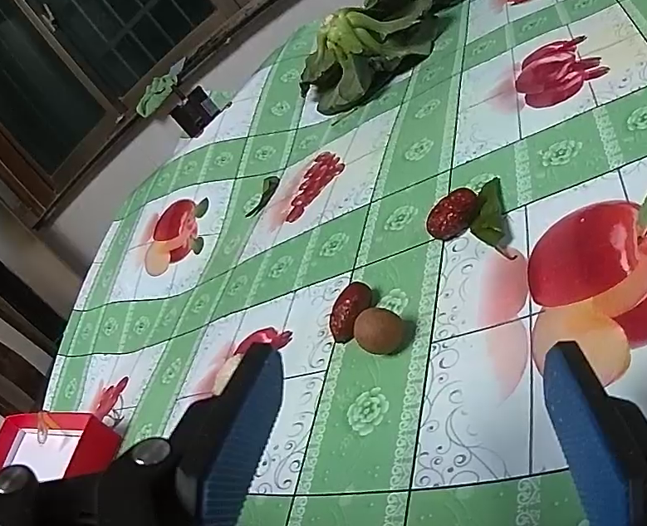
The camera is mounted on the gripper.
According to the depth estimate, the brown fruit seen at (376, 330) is 22.1 cm from the camera.
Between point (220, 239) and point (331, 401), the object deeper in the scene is point (220, 239).
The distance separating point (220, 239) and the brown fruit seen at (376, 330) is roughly 29.9 cm.
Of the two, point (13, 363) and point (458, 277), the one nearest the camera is point (458, 277).
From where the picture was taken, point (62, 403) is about 48.2 cm away.
